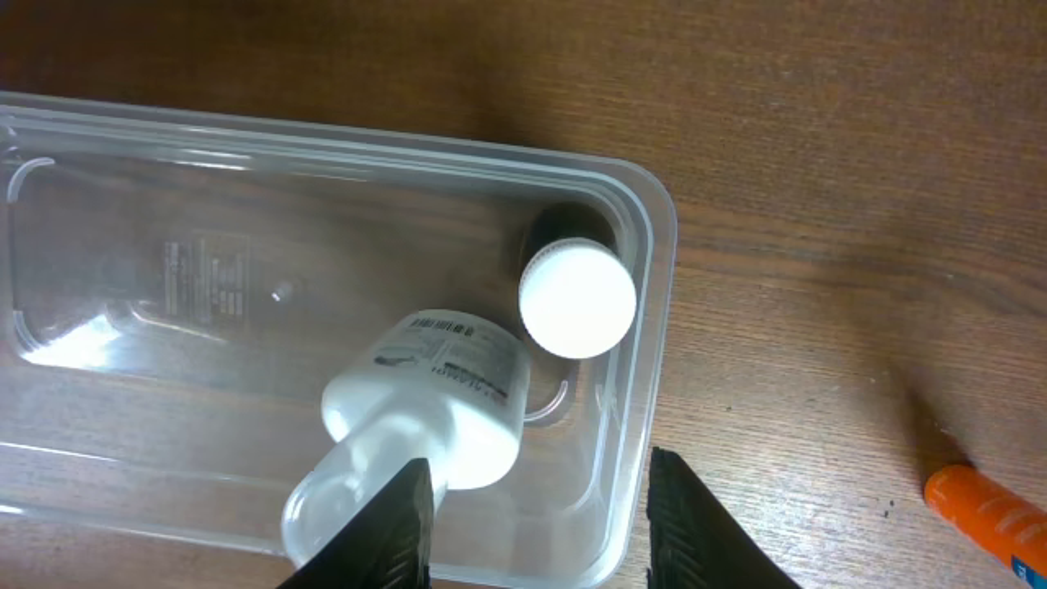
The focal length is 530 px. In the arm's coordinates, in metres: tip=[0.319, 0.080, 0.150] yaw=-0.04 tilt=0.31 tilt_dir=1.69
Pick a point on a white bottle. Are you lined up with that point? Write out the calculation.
White bottle: at (427, 400)
Going straight down, the gripper lands at: (537, 324)
Gap right in the image ~ -0.029 m
Gap up in the image ~ -0.003 m
Image right, in the arm's axes = (cos(yaw), sin(yaw)) = (cos(-0.04), sin(-0.04)) = (0.999, -0.040)
Image up, in the arm's axes = (-sin(yaw), cos(yaw)) = (0.040, 0.999)
Move = gap right * image right + gap up * image up = -0.029 * (0.999, -0.040) + (-0.003) * (0.040, 0.999) = (-0.029, -0.002) m
New position = tip + move = (0.319, 0.080) + (-0.029, -0.002) = (0.290, 0.078) m
Length of the move = sqrt((-0.029)**2 + (-0.002)**2) = 0.029 m
Lined up (within 0.02 m)? 0.029 >= 0.02, so no
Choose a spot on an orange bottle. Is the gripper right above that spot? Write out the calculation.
Orange bottle: at (993, 516)
Going straight down, the gripper lands at: (537, 324)
Gap right in the image ~ 0.191 m
Gap up in the image ~ -0.070 m
Image right, in the arm's axes = (cos(yaw), sin(yaw)) = (cos(-0.04), sin(-0.04)) = (0.999, -0.040)
Image up, in the arm's axes = (-sin(yaw), cos(yaw)) = (0.040, 0.999)
Move = gap right * image right + gap up * image up = 0.191 * (0.999, -0.040) + (-0.070) * (0.040, 0.999) = (0.188, -0.078) m
New position = tip + move = (0.319, 0.080) + (0.188, -0.078) = (0.507, 0.002) m
Length of the move = sqrt(0.188**2 + (-0.078)**2) = 0.204 m
Lined up (within 0.02 m)? 0.204 >= 0.02, so no
